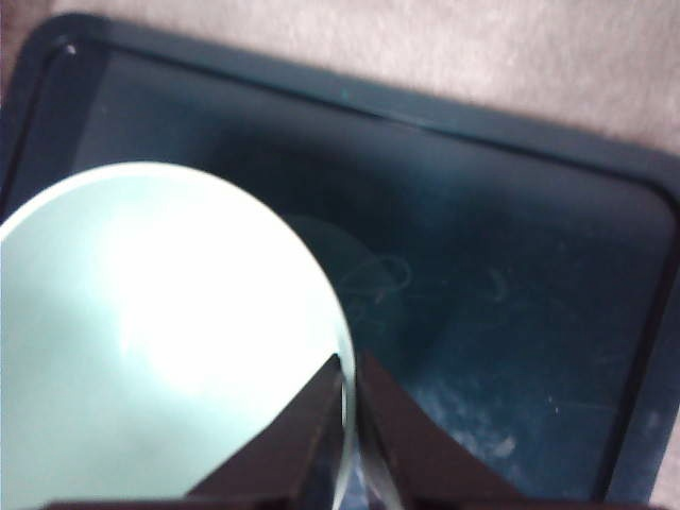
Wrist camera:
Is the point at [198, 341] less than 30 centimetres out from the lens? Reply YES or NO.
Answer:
YES
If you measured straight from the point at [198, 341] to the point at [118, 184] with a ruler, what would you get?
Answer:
67 millimetres
